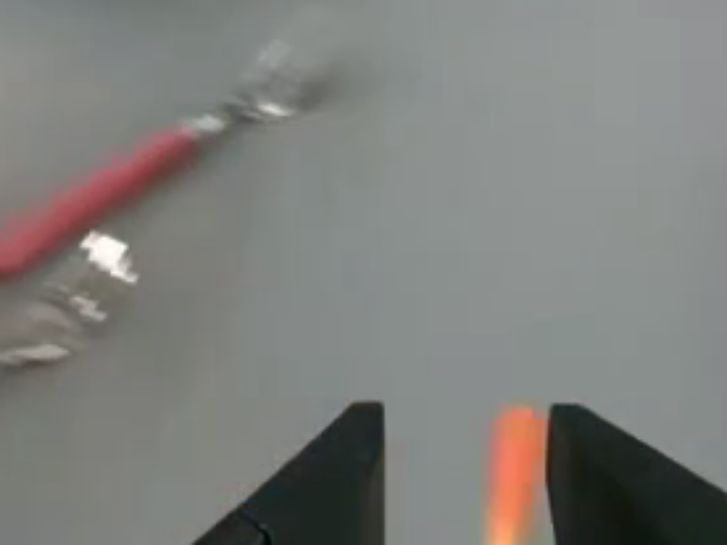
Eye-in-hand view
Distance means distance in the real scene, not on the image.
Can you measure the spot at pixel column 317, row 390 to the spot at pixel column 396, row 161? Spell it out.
Five inches
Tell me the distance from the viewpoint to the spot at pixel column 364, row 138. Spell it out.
Fifteen inches
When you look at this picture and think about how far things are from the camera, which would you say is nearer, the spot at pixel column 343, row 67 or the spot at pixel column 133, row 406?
The spot at pixel column 133, row 406
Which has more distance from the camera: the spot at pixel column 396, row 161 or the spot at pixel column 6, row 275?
The spot at pixel column 396, row 161
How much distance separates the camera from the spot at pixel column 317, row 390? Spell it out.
Twelve inches
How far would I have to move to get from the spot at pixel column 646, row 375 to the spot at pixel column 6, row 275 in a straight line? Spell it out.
Ten inches
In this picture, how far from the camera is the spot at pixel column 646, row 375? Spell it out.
Thirteen inches
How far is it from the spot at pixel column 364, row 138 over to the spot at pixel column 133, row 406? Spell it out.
Six inches
